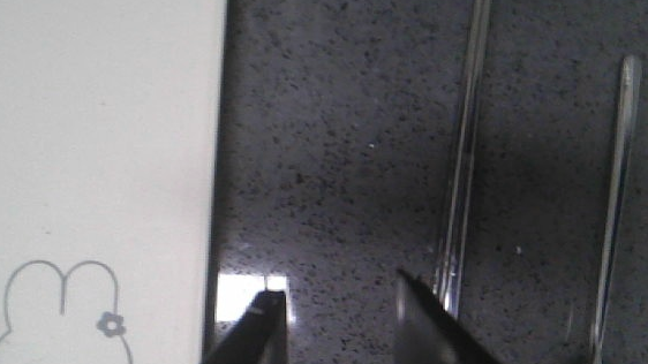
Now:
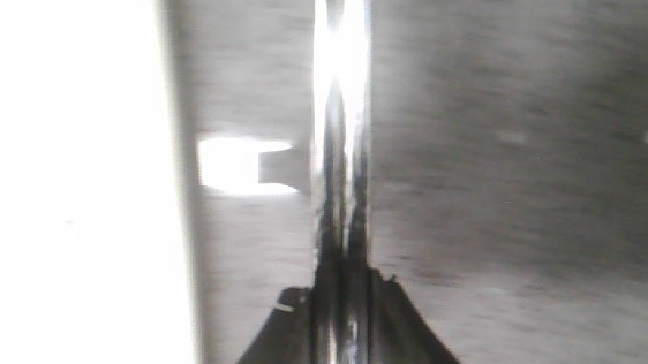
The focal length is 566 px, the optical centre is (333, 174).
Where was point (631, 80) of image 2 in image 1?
[502, 213]
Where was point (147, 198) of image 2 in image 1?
[187, 297]
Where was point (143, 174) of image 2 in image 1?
[186, 279]
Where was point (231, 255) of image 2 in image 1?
hidden
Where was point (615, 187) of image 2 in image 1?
[499, 280]
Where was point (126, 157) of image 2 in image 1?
[174, 267]
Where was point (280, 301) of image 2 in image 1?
on the gripper
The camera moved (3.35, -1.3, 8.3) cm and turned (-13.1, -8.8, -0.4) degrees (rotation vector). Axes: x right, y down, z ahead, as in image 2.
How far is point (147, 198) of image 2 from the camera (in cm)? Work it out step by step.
In image 1: (187, 297)
Lens distortion: small
Without the rotation = (187, 297) rotated by (13.1, 8.8, 0.4) degrees = (279, 163)
Parallax in x = 279 - 147 = 132 px
Pixels from centre = 279 - 333 = -54 px
Depth = (focal length * move right - pixels from centre * move ahead) / parallax = (566 * 3.35 - (-54) * 8.3) / 132 = (1896.1 - (-448.2)) / 132 = 2344.3 / 132 = 17.8 cm
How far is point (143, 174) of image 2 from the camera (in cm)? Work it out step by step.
In image 1: (186, 279)
Lens distortion: small
Without the rotation = (186, 279) rotated by (13.1, 8.8, 0.4) degrees = (278, 146)
Parallax in x = 278 - 143 = 135 px
Pixels from centre = 278 - 333 = -55 px
Depth = (focal length * move right - pixels from centre * move ahead) / parallax = (566 * 3.35 - (-55) * 8.3) / 135 = (1896.1 - (-456.5)) / 135 = 2352.6 / 135 = 17.4 cm
